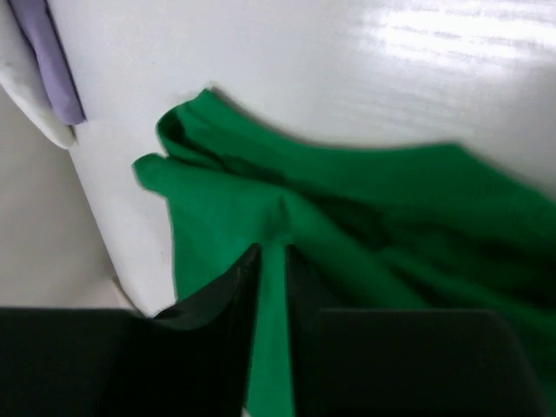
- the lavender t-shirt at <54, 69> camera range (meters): 0.357
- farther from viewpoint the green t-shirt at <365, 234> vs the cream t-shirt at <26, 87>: cream t-shirt
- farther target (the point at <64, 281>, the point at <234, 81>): point at <64, 281>
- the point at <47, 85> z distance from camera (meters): 0.373
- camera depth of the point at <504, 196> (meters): 0.091
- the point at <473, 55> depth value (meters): 0.084
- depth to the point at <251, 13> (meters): 0.132
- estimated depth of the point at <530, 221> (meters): 0.088
